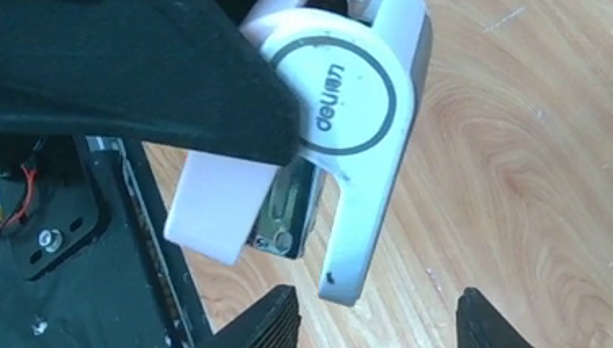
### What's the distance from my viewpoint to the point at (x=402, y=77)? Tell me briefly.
Relative to the camera, the point at (x=402, y=77) sits at a depth of 10.5 cm.

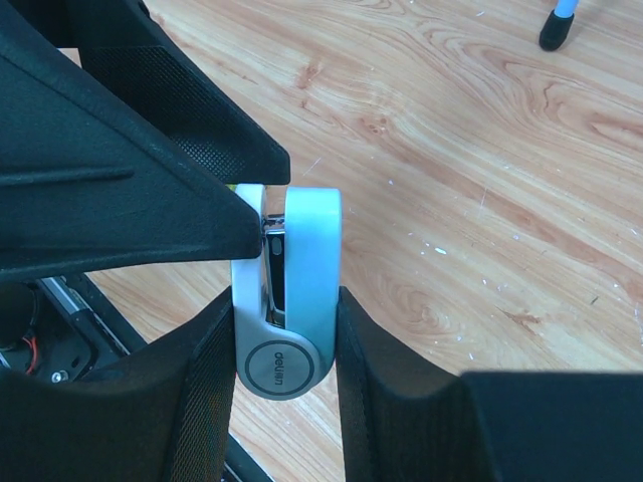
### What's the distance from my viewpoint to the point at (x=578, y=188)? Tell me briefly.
Relative to the camera, the point at (x=578, y=188) sits at a depth of 32.0 cm.

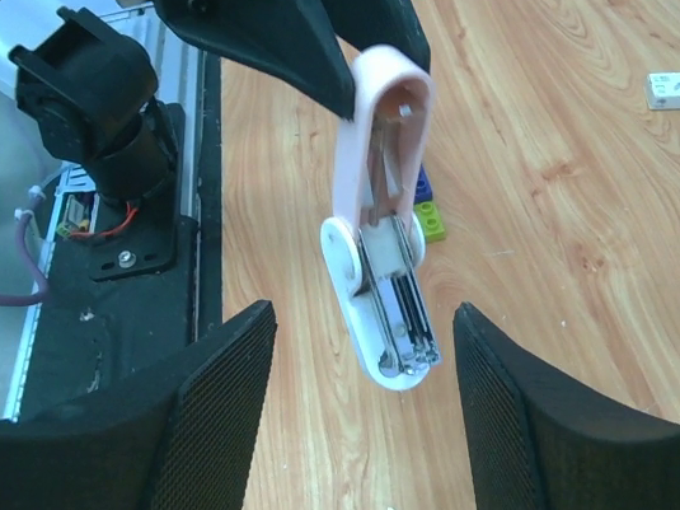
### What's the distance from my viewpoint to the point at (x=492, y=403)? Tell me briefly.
Relative to the camera, the point at (x=492, y=403) sits at a depth of 9.9 cm.

